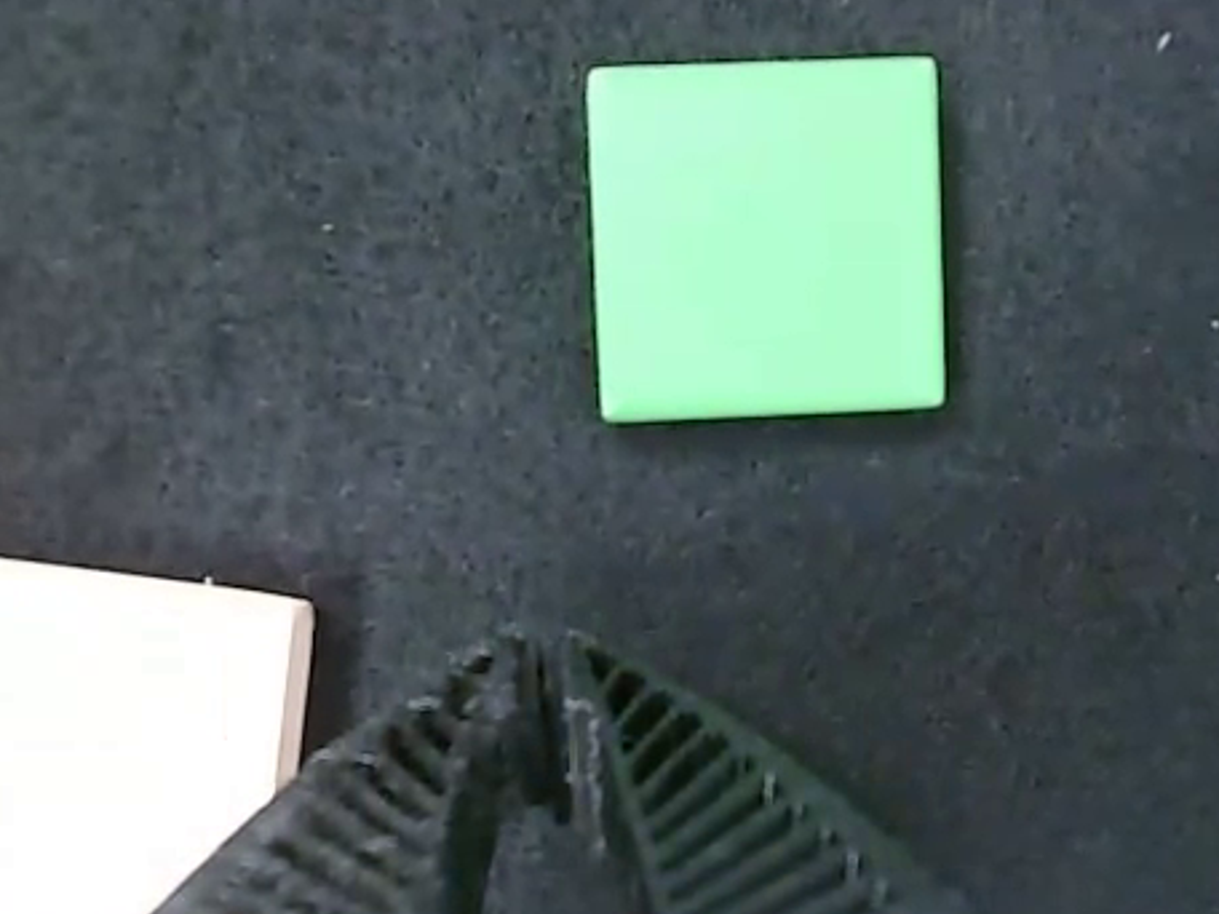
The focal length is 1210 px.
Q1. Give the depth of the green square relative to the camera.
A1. 4.9 inches

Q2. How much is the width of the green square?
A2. 1.4 inches

